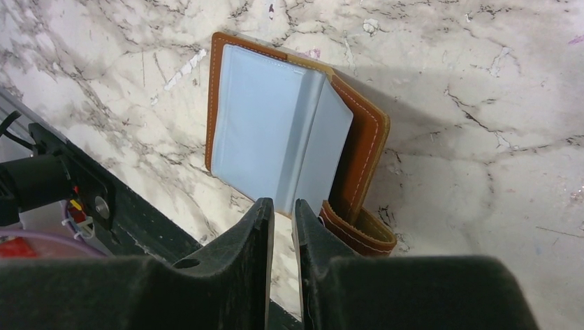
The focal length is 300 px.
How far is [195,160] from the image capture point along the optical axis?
9.97 inches

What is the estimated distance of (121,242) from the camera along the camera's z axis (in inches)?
14.84

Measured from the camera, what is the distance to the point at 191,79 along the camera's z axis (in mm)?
229

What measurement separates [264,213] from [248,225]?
1.6 centimetres

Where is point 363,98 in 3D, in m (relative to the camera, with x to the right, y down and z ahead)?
(0.036, -0.034, 0.152)

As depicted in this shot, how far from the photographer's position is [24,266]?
0.110 feet

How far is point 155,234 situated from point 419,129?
292 mm

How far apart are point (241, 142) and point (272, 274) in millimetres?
113

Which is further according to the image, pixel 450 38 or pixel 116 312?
pixel 450 38

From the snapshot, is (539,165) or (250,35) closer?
(539,165)

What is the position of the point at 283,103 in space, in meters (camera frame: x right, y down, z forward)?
(-0.005, -0.034, 0.167)

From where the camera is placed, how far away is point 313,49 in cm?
16.9

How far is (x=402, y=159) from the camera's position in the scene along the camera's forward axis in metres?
0.158

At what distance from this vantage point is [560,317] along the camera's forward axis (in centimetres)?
13.8

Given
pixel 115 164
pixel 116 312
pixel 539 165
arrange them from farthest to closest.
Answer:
pixel 115 164, pixel 539 165, pixel 116 312

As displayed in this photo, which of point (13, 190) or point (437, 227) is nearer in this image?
point (437, 227)

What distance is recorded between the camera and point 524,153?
12.8 cm

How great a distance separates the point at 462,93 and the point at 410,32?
0.037 metres

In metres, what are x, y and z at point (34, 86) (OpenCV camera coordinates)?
(-0.337, -0.103, 0.396)

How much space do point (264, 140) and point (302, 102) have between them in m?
0.035

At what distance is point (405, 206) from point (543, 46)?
91 mm

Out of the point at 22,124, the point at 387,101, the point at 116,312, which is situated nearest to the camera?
the point at 116,312

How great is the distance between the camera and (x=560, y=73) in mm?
115
